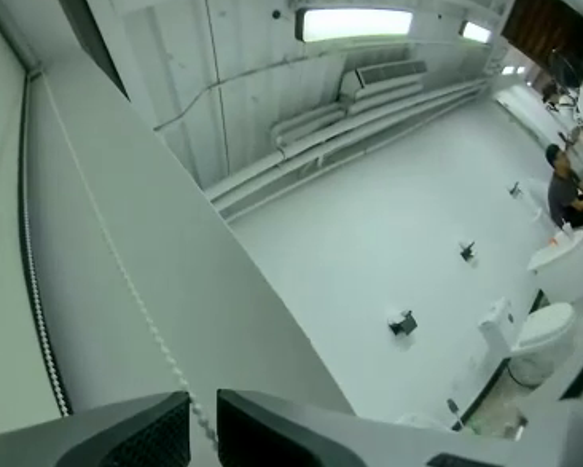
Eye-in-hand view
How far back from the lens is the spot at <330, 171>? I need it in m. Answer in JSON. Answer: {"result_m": 2.826}
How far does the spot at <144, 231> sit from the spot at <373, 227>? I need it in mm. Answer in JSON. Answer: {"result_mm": 2542}
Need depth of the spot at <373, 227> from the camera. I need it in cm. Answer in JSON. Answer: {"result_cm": 257.8}
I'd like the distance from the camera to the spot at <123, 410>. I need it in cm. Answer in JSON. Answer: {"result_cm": 5.6}
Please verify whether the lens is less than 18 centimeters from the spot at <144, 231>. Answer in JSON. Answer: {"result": false}
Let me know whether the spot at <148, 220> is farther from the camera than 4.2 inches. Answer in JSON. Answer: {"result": true}
